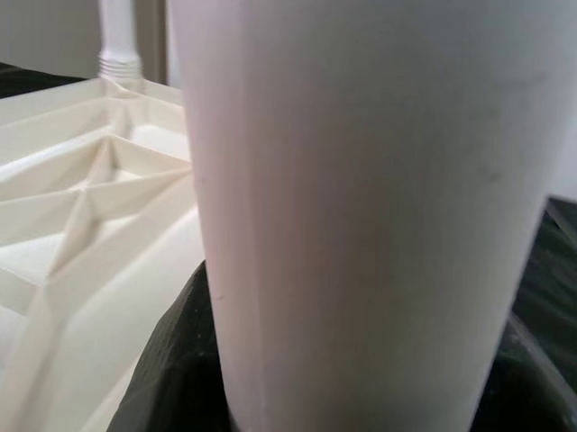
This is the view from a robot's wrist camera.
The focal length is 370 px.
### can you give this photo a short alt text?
close-up of a white tapered piece by a ribbed panel

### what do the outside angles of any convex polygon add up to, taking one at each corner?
they always add up to 360 degrees.

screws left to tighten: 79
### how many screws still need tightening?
79 screws

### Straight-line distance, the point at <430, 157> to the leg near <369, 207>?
1.0 centimeters

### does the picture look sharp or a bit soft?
it looks a bit soft and blurry.

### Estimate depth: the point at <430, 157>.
I'd say 4.7 centimeters.

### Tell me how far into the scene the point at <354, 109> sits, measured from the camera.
The point at <354, 109> sits about 4.5 centimeters away.

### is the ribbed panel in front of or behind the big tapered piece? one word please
behind

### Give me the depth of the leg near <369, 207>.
4.9 centimeters from the camera.

